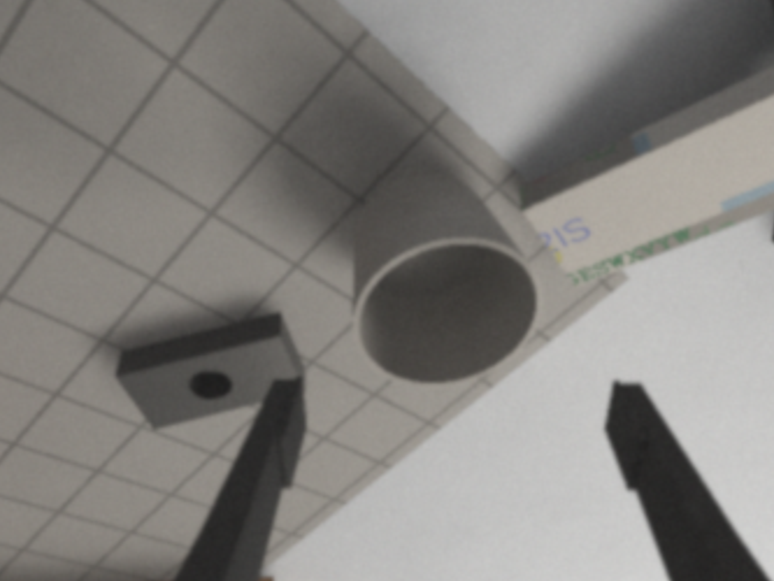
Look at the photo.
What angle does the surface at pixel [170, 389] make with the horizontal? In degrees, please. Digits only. 0
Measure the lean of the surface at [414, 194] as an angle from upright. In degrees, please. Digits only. 6
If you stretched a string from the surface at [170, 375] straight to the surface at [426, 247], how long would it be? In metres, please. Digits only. 0.117
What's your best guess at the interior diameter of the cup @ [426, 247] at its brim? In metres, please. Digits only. 0.056
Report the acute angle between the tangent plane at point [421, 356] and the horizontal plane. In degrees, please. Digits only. 85
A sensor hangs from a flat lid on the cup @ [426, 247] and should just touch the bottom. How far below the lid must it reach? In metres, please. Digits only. 0.041
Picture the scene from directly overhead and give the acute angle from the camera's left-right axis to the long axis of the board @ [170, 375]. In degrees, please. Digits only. 12
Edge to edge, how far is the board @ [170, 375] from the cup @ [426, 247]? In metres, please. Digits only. 0.035
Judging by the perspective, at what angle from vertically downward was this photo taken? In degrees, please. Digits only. 38
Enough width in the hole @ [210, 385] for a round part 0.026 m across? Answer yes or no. no
